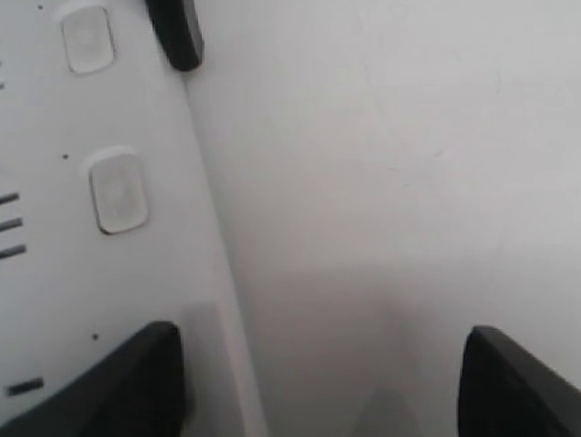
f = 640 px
Q: Work out how far the spot at pixel 263,179 is from the camera's viewpoint. Report lengths in cm. Answer in JSON.
A: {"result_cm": 17.0}
Q: distance camera the spot at pixel 562,234
Report lengths in cm. Answer in JSON.
A: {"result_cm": 15.5}
Q: depth of the spot at pixel 84,77
Report lengths in cm. Answer in JSON.
A: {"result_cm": 15.6}
Q: Let me know the depth of the spot at pixel 537,389. Report lengths in cm. Answer in JSON.
A: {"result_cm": 9.0}
